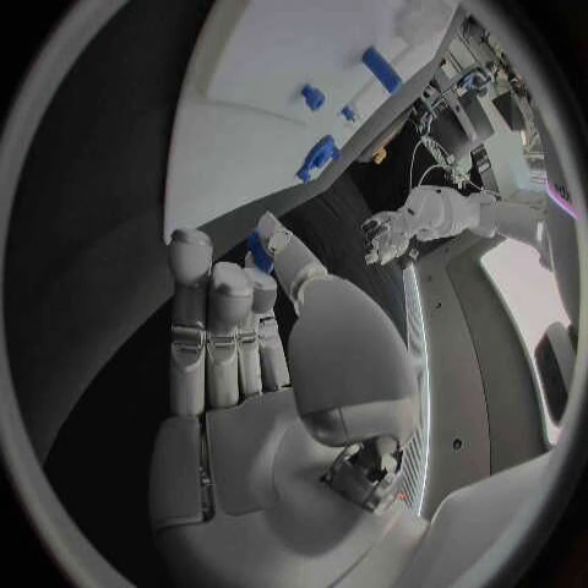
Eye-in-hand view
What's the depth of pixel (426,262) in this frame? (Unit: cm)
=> The camera is 237.1 cm from pixel (426,262).
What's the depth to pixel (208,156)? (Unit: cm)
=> Roughly 9.3 cm.
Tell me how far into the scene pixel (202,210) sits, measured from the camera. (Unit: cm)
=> 13.8 cm, roughly.
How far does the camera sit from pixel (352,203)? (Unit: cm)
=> The depth is 193.5 cm.
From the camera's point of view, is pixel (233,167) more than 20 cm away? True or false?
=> False.
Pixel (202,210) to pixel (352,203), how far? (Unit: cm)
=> Roughly 219.1 cm in a straight line.
